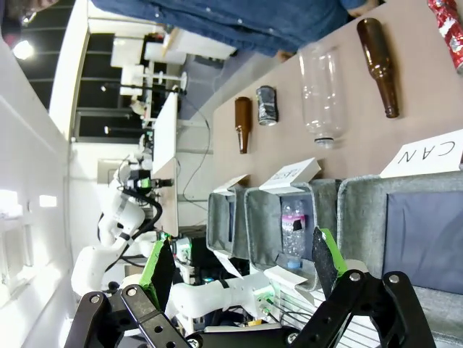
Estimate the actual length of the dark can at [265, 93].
0.119 m
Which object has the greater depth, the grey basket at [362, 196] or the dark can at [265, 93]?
the dark can
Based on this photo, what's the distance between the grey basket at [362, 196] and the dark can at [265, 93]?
0.442 m
